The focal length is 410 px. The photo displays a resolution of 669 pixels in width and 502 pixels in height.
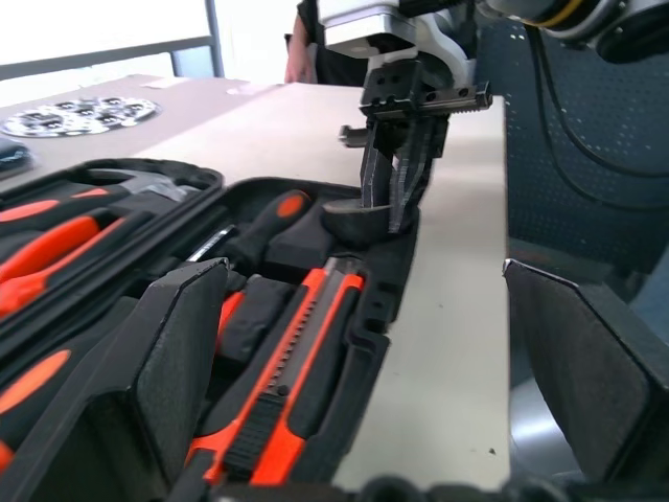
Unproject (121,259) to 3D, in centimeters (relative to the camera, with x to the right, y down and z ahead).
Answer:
(-11.5, 0.3, 22.2)

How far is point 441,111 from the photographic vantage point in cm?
24.4

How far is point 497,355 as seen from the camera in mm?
196

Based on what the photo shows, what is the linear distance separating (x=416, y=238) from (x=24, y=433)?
19.7 cm

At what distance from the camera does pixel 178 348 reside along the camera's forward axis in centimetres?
7.2

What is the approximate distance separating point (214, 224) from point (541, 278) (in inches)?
8.84

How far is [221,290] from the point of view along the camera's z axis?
3.99 inches

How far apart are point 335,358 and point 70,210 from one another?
212 mm

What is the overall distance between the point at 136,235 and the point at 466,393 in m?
0.20

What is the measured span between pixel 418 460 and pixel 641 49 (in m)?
0.33

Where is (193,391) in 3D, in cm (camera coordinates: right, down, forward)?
(-2.7, 2.7, 7.9)

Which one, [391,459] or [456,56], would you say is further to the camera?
[456,56]

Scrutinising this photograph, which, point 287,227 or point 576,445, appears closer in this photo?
point 576,445

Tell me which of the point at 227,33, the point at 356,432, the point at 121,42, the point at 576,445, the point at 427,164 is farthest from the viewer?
the point at 227,33

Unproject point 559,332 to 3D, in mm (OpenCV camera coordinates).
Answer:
(44, 15, 80)

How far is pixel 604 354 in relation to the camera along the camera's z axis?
6.7 centimetres

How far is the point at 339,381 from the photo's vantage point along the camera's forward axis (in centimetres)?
16.4

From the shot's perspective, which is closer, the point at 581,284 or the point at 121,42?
the point at 581,284

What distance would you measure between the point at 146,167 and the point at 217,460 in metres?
0.27

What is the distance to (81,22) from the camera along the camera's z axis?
0.96 m

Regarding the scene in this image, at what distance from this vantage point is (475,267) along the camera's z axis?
10.02 inches

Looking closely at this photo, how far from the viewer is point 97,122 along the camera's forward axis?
0.55m

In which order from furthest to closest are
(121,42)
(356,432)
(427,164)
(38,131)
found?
(121,42) > (38,131) > (427,164) > (356,432)
